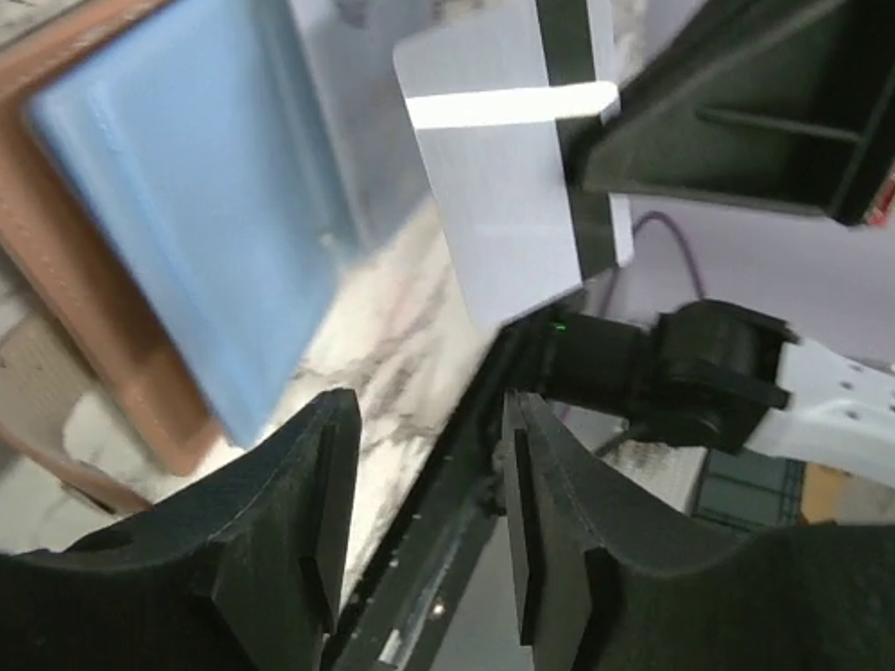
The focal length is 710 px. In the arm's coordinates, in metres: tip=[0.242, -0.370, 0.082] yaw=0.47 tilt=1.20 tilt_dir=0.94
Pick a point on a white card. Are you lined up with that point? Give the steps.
White card: at (488, 113)
Going straight down, the gripper lands at: (234, 361)
Gap right in the picture ≈ 0.050 m
Gap up in the picture ≈ 0.053 m
Picture right, in the arm's axes = (cos(yaw), sin(yaw)) = (cos(0.47), sin(0.47)) = (0.892, 0.453)
Picture up, in the arm's axes = (-sin(yaw), cos(yaw)) = (-0.453, 0.892)
Move = gap right * picture right + gap up * picture up = 0.050 * (0.892, 0.453) + 0.053 * (-0.453, 0.892) = (0.021, 0.070) m
Target = tip + move = (0.242, -0.370) + (0.021, 0.070) = (0.263, -0.300) m
Distance to move = sqrt(0.021^2 + 0.070^2) = 0.073 m
Lined up (within 0.02 m)? 0.073 >= 0.02, so no
